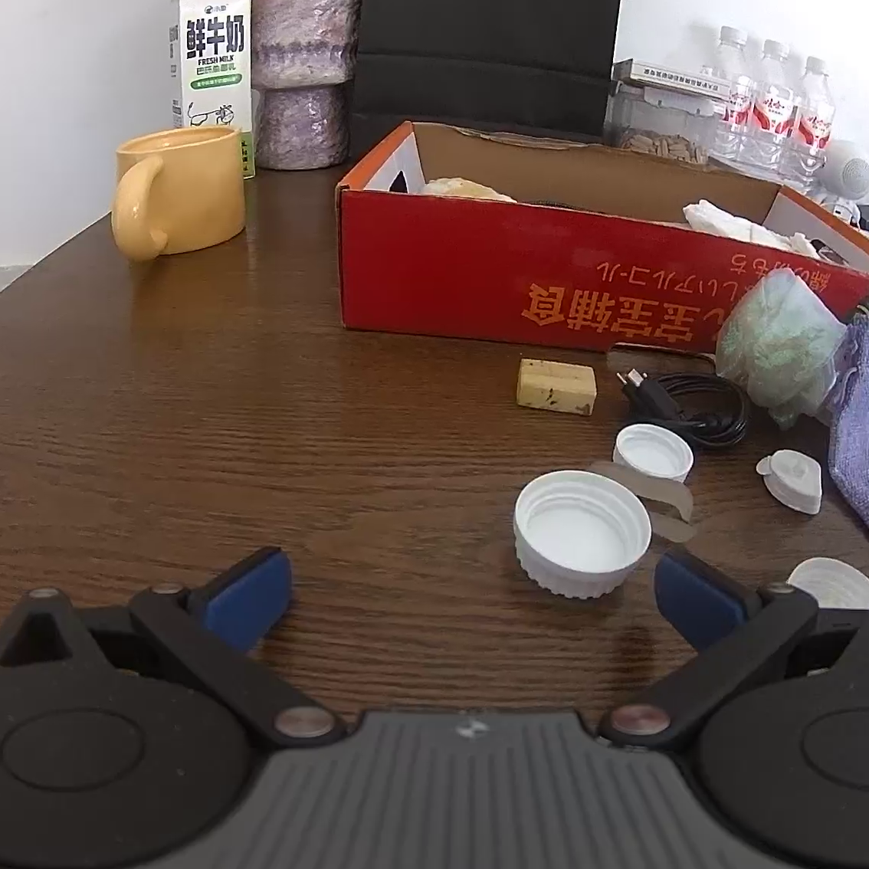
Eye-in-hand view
1. How far away does the yellow mug sit from the point where this was shot? (in centimeters)
roughly 32.0 cm
2. Between the yellow soap bar located at 564,388 and the yellow mug located at 177,201, how far is it? (in centimeters)
roughly 28.0 cm
3. So how long's the yellow soap bar? (in centimeters)
roughly 3.1 cm
4. Measure the small white lid located at 650,450 to the red cardboard box located at 590,260, straight line. (in centimeters)
roughly 9.1 cm
